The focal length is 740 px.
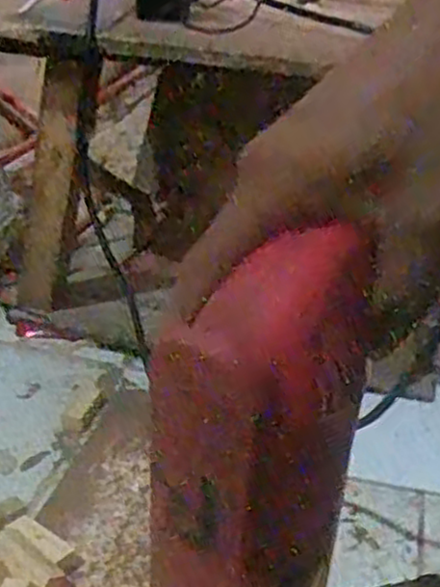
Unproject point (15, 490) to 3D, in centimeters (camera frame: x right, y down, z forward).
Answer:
(-16.4, 15.7, 57.0)

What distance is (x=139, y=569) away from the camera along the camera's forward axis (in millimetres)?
481

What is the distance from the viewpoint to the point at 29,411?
662 mm

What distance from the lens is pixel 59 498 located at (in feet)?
1.780

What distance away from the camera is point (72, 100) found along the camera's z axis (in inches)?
28.94

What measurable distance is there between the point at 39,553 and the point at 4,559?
0.088 ft

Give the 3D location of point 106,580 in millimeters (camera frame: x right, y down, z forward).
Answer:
(-76, 192, 471)

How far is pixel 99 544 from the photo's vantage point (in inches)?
19.79

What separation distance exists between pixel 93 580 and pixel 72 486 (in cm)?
10.2

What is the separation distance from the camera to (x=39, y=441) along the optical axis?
0.624m

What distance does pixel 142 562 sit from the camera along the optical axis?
487mm

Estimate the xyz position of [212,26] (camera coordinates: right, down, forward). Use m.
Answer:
(-0.010, -0.253, 0.792)

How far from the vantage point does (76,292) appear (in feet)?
2.833

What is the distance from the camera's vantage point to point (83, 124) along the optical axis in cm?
76.8
